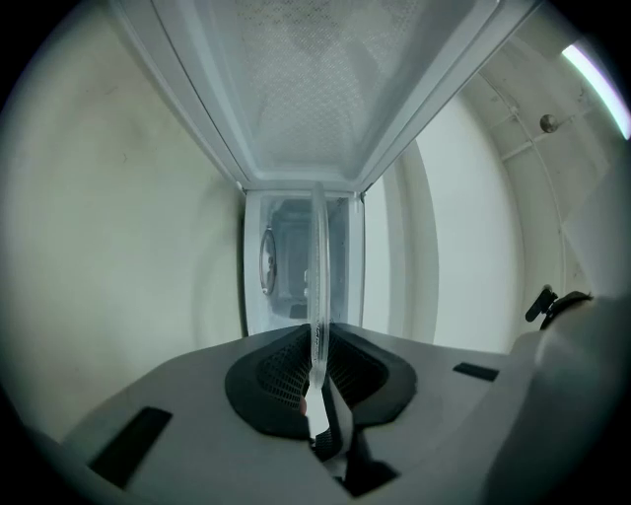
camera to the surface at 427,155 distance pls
0.625 metres or so.
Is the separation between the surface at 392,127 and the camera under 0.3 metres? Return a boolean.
True
